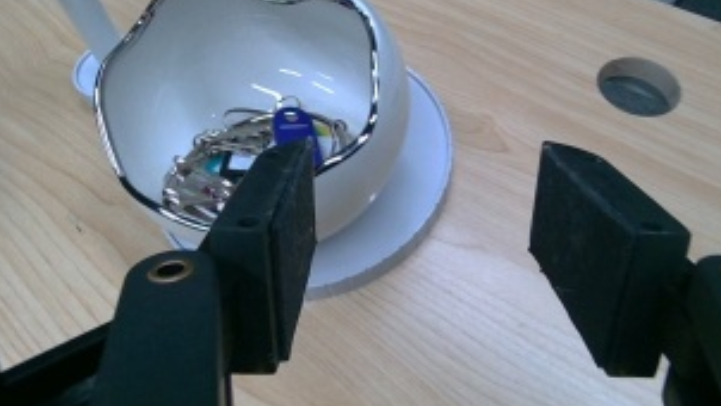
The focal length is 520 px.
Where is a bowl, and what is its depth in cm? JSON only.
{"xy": [256, 63], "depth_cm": 27.3}
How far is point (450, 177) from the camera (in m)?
0.291
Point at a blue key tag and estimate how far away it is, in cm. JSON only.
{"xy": [290, 120], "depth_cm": 26.5}
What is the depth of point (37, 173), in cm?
30.8
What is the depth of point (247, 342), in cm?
7.7
